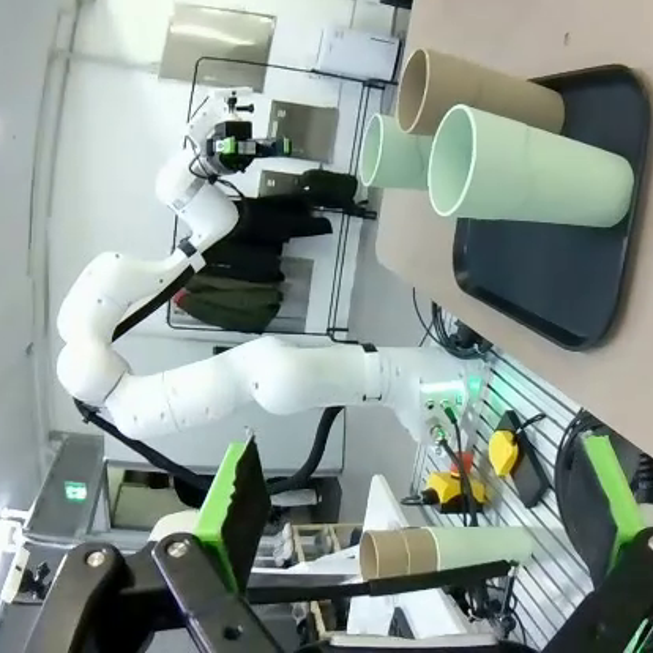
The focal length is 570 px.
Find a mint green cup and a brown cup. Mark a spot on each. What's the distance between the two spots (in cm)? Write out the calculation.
Mint green cup: at (497, 167), depth ≈ 40.0 cm
Brown cup: at (437, 81), depth ≈ 49.8 cm
Offset in the image plane ≈ 10.9 cm
Depth offset = 49.8 - 40.0 = 9.8 cm
Straight-line distance = sqrt(offset in the image plane^2 + depth offset^2) = sqrt(10.9^2 + 9.8^2) = 14.7 cm
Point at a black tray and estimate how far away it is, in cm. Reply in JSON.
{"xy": [552, 278], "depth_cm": 56.8}
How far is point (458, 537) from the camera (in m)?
0.762
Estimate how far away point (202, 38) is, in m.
3.745
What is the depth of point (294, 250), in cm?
422.8
